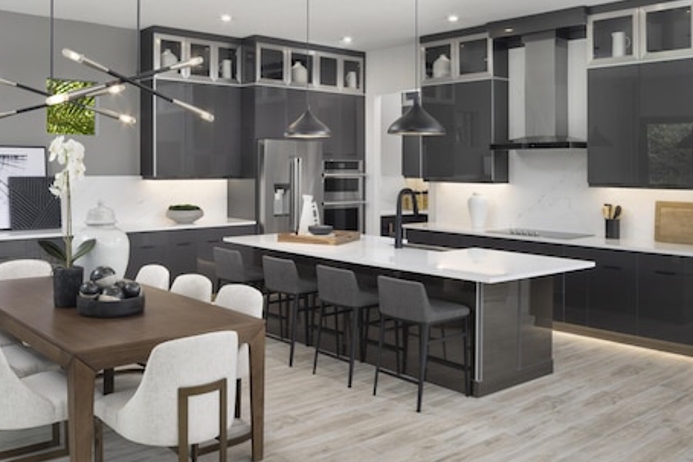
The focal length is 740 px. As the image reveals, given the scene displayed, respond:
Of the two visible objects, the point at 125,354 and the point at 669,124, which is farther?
the point at 669,124

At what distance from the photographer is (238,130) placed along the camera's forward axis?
8854mm

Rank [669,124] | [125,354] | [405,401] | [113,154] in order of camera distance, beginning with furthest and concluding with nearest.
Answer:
[113,154], [669,124], [405,401], [125,354]

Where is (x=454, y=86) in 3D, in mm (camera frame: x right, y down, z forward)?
(1185, -1602, 8251)

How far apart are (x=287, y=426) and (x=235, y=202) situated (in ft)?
16.0

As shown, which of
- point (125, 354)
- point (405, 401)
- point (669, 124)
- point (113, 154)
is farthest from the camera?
point (113, 154)

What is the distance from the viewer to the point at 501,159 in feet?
26.7

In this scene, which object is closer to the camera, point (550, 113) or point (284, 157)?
point (550, 113)

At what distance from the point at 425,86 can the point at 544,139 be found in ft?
5.63

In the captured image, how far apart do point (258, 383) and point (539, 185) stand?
16.2 feet

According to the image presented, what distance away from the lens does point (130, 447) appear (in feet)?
13.5

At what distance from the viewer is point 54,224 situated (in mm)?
7478

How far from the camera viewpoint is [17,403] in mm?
3253

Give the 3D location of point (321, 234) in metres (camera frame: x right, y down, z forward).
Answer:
(-0.23, 0.03, 6.58)

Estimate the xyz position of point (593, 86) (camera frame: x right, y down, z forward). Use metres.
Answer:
(2.32, -1.37, 7.09)

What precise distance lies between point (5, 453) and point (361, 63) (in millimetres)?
7142

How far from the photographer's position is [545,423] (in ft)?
15.1

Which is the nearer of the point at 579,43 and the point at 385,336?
the point at 385,336

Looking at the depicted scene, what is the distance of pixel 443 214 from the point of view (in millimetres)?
8936

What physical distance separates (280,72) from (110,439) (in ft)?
18.6

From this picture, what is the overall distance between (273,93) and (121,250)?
4.78 metres

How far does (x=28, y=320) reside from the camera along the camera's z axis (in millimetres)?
3736

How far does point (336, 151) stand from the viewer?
9.63 m
